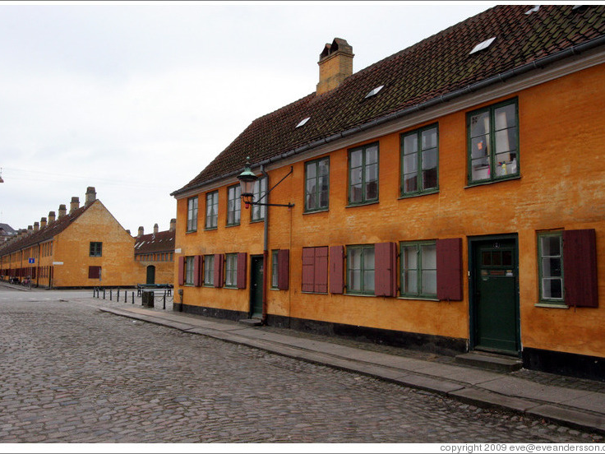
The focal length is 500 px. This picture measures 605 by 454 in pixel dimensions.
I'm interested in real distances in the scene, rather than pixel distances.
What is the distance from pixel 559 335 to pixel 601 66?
4427 millimetres

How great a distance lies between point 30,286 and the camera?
48943 mm

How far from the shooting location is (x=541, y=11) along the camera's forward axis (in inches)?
427

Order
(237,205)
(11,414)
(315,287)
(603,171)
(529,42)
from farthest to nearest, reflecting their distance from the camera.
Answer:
(237,205) > (315,287) > (529,42) > (603,171) > (11,414)

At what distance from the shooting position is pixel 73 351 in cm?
1072

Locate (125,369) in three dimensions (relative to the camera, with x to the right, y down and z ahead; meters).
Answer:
(-3.15, 2.54, 8.85)

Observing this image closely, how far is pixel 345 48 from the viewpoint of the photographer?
18.6 m

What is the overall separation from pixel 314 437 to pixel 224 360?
5.11 m

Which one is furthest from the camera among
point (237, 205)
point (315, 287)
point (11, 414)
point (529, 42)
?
point (237, 205)

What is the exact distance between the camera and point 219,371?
8948 mm

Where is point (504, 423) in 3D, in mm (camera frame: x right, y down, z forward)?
(2453, 2385, 6140)

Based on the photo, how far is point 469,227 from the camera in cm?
994

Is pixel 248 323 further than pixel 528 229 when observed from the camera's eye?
Yes

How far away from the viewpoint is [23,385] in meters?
7.44

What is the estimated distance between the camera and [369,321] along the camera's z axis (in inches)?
476

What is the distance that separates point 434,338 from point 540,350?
7.42 feet

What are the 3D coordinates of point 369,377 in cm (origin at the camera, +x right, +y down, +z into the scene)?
(116, 260, 870)

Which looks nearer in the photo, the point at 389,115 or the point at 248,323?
the point at 389,115

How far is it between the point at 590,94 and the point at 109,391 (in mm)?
8817

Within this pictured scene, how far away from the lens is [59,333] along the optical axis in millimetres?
13767

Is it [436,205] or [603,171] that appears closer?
[603,171]

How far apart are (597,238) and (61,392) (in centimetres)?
838

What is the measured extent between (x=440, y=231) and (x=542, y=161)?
8.11 feet
